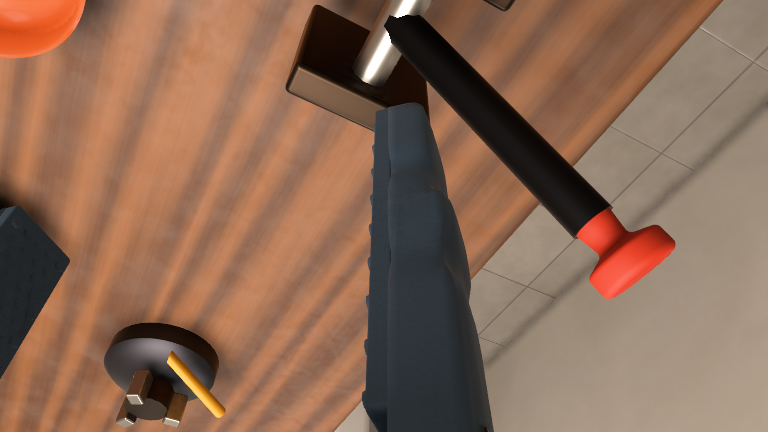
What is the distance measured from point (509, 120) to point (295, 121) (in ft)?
0.957

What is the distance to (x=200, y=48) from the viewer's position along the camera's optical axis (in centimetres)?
51.0

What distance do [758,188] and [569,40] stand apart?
3.755ft

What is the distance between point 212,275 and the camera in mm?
698

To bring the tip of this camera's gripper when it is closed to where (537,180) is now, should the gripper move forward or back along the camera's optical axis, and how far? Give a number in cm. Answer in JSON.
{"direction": "forward", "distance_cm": 16.6}

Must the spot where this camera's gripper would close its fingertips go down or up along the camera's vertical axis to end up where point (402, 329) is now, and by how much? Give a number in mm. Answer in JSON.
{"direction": "down", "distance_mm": 32}

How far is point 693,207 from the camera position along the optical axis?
152.7 cm

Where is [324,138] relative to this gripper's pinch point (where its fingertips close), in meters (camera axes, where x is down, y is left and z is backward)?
(-0.062, 0.060, -0.432)

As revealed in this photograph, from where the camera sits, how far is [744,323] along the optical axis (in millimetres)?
1270

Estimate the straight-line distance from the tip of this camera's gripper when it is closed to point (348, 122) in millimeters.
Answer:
428

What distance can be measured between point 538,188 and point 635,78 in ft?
0.944

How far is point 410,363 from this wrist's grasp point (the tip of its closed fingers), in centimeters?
7.1

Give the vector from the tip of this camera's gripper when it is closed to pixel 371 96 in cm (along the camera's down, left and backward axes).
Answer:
(-6.3, 0.9, -23.8)

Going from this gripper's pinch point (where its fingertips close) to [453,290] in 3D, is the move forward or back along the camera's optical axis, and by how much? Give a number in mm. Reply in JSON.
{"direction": "back", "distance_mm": 53}

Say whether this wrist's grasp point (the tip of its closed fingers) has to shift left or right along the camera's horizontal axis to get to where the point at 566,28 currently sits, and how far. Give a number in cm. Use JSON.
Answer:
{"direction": "right", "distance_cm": 15.8}

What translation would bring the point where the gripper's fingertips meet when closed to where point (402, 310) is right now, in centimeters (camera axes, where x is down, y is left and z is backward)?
(3.0, -0.2, 5.5)

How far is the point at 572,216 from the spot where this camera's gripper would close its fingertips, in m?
0.183

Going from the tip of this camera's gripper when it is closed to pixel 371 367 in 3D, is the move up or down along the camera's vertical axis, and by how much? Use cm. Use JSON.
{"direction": "down", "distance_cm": 3.7}

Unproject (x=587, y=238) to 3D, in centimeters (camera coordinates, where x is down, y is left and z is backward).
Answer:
(1.2, -10.4, -29.0)

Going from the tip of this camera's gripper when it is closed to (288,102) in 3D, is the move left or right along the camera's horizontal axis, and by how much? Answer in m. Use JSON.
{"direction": "left", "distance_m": 0.092}
